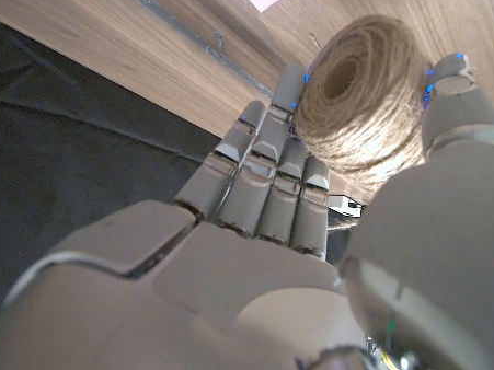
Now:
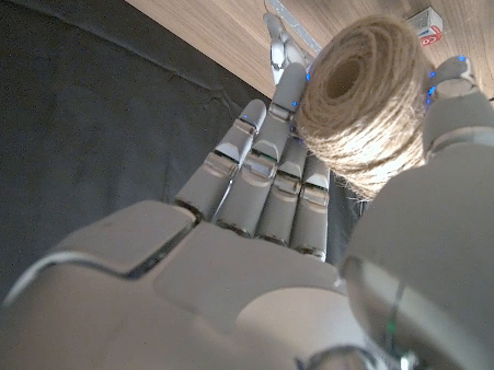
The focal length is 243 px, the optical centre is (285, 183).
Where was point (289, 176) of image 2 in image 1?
moved
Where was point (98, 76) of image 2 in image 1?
[100, 166]
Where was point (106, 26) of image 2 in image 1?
[114, 119]
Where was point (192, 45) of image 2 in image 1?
[197, 126]
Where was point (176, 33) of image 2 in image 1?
[182, 117]
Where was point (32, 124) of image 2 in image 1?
[28, 221]
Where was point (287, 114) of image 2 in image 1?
moved
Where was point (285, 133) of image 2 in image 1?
moved
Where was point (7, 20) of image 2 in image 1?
[17, 124]
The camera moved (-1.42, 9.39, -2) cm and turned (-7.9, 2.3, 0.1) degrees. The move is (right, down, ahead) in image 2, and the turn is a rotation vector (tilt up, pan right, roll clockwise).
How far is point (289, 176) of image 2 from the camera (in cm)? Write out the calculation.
In image 1: it moved, so can't triangulate
Estimated depth ≈ 12.5 cm
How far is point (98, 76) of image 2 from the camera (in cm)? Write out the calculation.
In image 1: (100, 166)
Lens distortion: small, but non-square pixels can throw off triangulation
Estimated depth ≈ 44.9 cm
